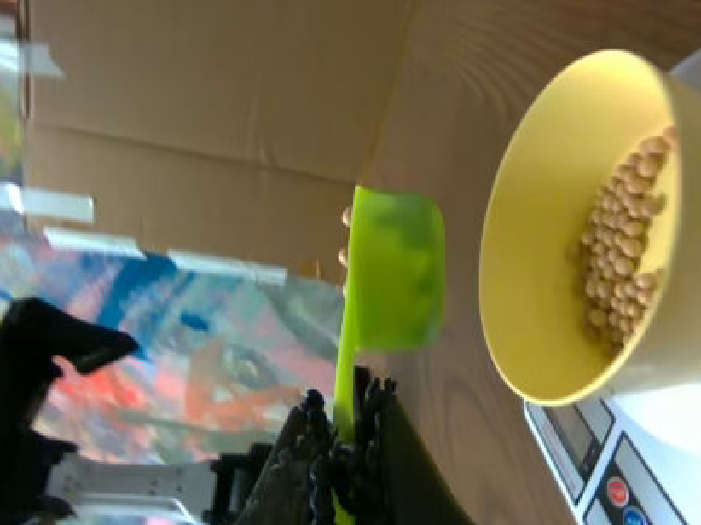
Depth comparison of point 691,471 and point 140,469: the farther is point 140,469.
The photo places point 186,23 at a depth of 85.6 cm.
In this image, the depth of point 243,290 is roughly 110.5 cm.
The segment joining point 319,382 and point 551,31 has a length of 96.4 cm.
